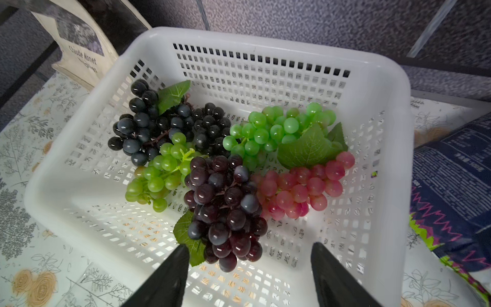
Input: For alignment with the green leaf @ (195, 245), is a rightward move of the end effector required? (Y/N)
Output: N.
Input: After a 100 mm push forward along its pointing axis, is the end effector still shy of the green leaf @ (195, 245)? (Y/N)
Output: N.
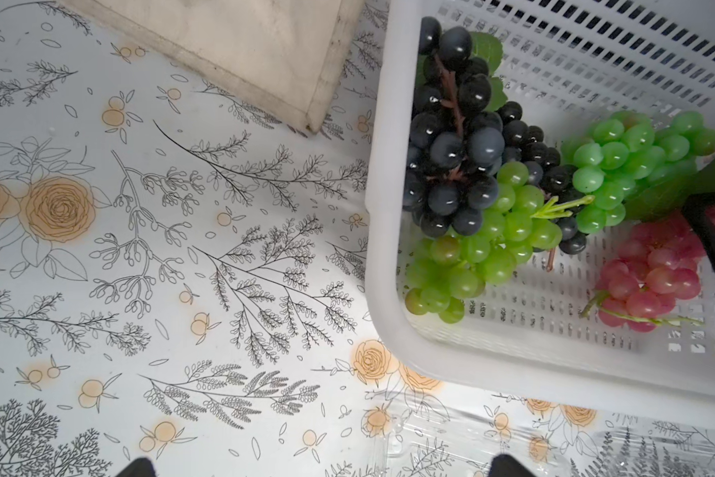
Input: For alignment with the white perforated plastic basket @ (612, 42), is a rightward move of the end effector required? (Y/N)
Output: Y.
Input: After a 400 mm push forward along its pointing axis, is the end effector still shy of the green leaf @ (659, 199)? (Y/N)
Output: N.
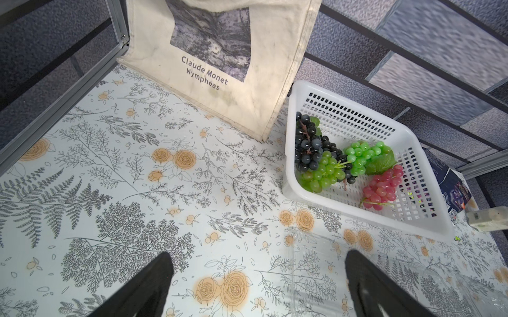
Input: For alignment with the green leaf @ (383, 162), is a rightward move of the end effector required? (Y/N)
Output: Y.
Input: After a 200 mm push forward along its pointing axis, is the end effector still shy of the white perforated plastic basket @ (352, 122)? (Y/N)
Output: Y.
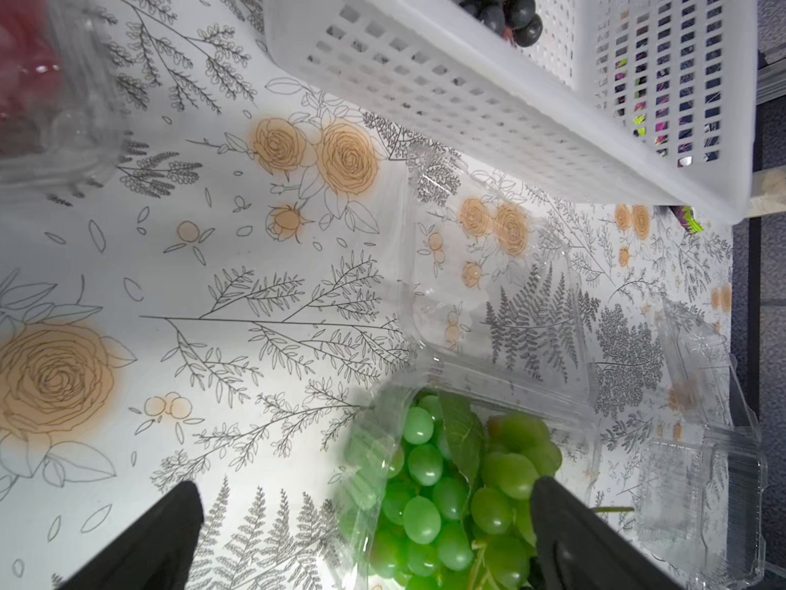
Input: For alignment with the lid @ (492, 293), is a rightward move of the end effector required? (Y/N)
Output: Y.
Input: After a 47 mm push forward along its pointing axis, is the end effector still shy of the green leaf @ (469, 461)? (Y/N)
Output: Y.
